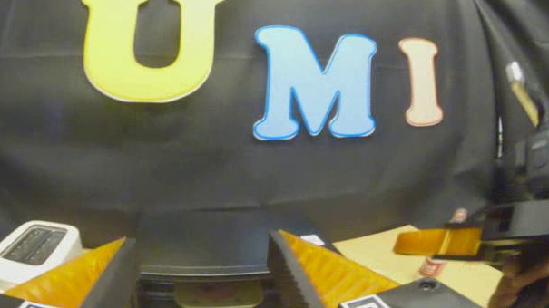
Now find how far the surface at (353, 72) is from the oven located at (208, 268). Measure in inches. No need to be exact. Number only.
24
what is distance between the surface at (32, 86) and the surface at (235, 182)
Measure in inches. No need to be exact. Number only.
21
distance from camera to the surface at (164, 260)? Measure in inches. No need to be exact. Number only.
15
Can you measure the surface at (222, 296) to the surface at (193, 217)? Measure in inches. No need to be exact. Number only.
7
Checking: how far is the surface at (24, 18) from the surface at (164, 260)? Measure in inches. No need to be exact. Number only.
27
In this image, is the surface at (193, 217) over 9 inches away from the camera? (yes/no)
Yes
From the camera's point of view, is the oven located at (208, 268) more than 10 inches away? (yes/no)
Yes
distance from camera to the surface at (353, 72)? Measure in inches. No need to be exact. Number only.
28
